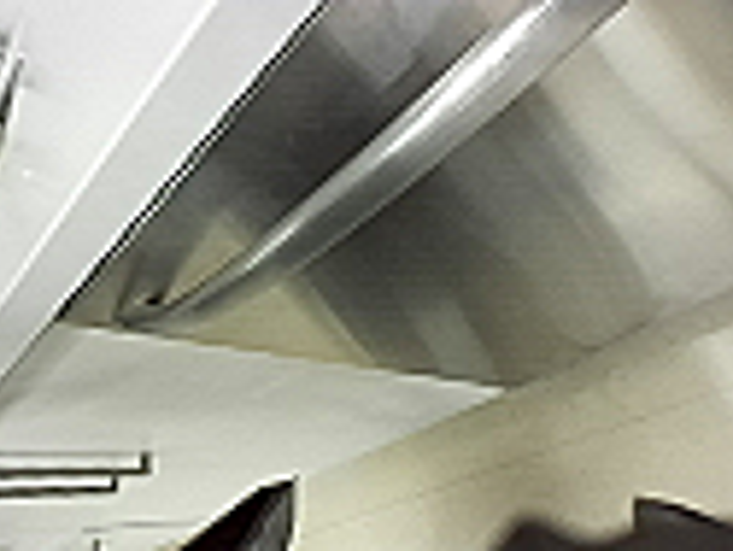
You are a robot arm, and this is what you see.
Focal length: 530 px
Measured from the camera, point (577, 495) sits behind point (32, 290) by 51.4 centimeters.
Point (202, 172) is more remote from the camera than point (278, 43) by 6.5 centimeters.
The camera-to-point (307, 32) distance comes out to 24.7 centimeters.
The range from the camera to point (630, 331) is 77.5 centimeters.
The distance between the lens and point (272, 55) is 24.7 centimeters.
